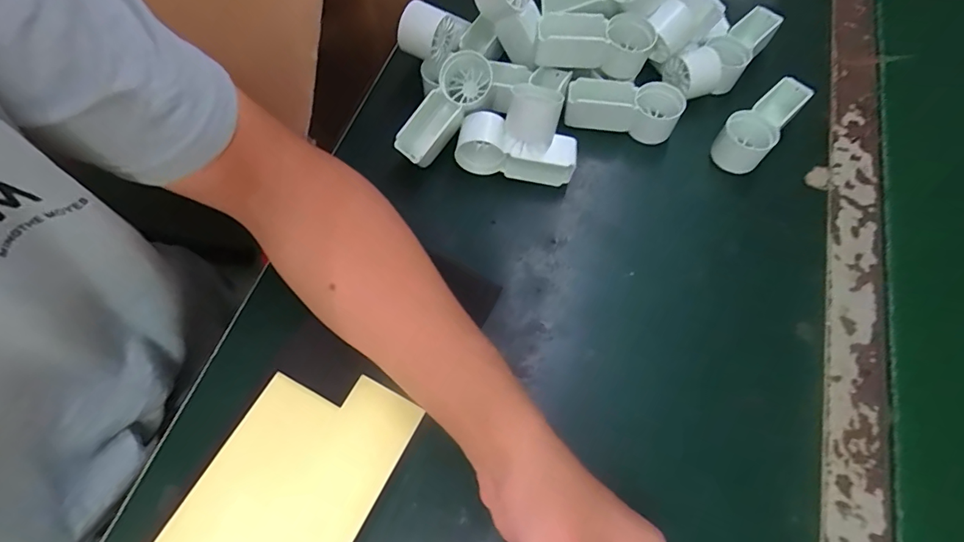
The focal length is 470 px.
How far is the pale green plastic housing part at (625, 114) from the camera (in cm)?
41.2
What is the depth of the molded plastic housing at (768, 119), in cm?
40.5
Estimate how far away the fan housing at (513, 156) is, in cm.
38.2
